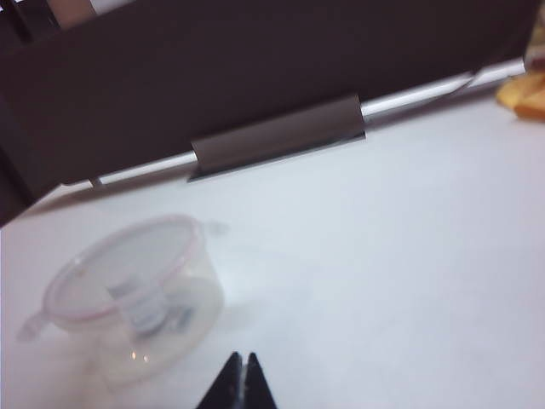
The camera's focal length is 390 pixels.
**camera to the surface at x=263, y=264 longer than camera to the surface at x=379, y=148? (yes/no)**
no

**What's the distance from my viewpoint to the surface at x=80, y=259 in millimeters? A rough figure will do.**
422 mm or so.

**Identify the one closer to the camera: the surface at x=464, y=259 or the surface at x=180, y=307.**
The nearer one is the surface at x=464, y=259.

